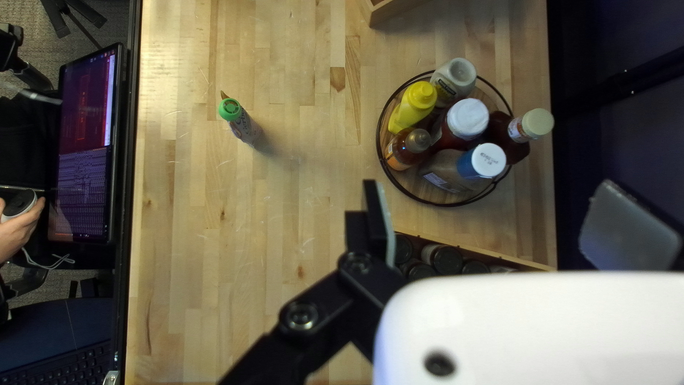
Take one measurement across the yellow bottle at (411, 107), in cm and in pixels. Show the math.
True size ≈ 4.2 cm
Endpoints: (400, 101), (425, 116)
Apparent size = √((425 - 400)² + (116 - 101)²) = 29 px
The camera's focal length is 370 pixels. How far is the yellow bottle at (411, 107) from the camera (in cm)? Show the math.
Depth = focal length · true size / apparent size = 370 · 4.2 / 29 = 53.6 cm
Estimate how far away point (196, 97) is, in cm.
69.2
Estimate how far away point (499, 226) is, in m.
0.678
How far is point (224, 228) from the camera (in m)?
0.674
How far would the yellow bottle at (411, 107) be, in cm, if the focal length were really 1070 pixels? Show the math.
Depth = focal length · true size / apparent size = 1070 · 4.2 / 29 = 155.0 cm
